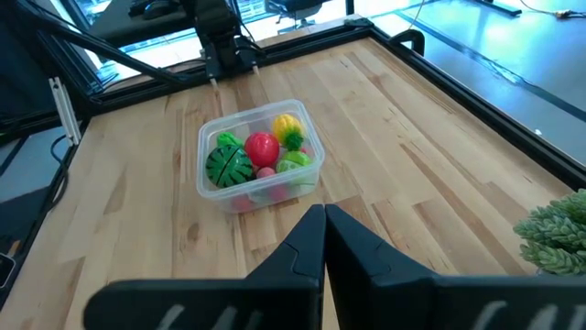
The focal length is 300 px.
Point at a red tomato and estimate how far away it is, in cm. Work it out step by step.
Location: (262, 149)
Endpoints: (262, 132), (262, 167)
Apparent size = 167 - 132 = 35 px
Actual size: about 5.4 cm
Distance = focal length * actual size / apparent size = 300 * 5.4 / 35 = 46.3 cm
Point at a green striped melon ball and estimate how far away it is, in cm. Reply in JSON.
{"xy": [226, 165], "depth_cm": 38.4}
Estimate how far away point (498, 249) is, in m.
0.32
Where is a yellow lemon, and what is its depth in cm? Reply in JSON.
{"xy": [285, 124], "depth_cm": 45.3}
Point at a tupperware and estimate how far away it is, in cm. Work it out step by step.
Location: (275, 198)
Endpoints: (196, 175), (320, 139)
Apparent size = sqrt((320 - 196)^2 + (175 - 139)^2) = 129 px
Actual size: about 17.2 cm
Distance = focal length * actual size / apparent size = 300 * 17.2 / 129 = 40.0 cm
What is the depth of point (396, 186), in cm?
40.5
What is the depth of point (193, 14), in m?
0.65
